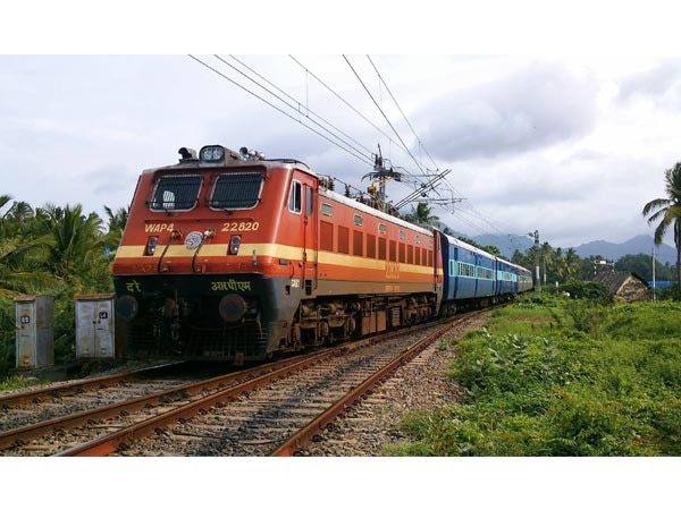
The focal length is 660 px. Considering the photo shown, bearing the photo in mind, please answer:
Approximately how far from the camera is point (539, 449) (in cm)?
585

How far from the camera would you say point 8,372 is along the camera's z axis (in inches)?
513

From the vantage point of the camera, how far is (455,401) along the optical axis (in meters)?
8.70

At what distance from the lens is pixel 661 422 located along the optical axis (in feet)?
23.4

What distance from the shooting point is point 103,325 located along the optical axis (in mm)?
12477

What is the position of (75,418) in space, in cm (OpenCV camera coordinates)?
(-287, 178, 711)

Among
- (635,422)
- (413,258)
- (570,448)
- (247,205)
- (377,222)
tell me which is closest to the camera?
(570,448)

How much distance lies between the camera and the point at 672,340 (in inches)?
512

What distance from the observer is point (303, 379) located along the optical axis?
1045cm

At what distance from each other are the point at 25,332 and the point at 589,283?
37945mm

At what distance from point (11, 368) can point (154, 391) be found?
5.39 m

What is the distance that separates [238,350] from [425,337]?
26.6 feet

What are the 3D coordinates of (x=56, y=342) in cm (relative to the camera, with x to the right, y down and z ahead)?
(-593, 183, 1368)

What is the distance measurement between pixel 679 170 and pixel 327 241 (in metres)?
28.4

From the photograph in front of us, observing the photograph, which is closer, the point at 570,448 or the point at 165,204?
the point at 570,448

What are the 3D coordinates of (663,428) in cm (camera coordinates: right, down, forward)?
(342, 185, 695)

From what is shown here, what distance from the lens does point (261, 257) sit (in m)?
10.2

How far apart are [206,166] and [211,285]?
224 centimetres

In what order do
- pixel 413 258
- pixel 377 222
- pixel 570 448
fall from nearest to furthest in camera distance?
1. pixel 570 448
2. pixel 377 222
3. pixel 413 258

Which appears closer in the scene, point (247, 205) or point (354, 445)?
point (354, 445)

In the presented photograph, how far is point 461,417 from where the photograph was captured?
23.9 feet

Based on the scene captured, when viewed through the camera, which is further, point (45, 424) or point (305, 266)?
point (305, 266)

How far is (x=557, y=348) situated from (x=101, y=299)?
340 inches
